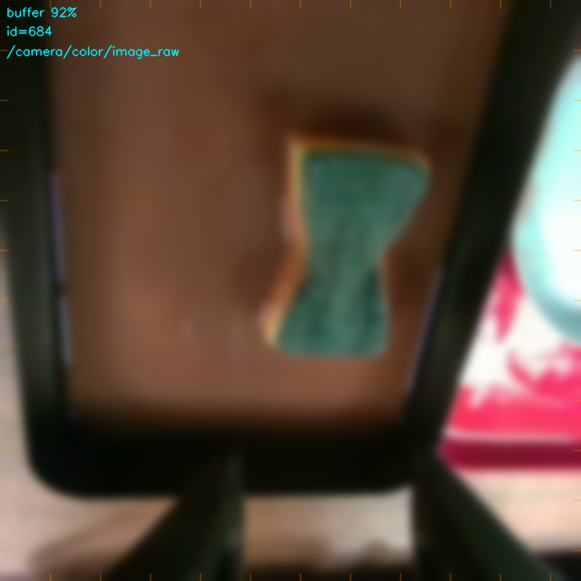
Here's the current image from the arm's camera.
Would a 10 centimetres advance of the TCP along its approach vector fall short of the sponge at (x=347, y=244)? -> Yes
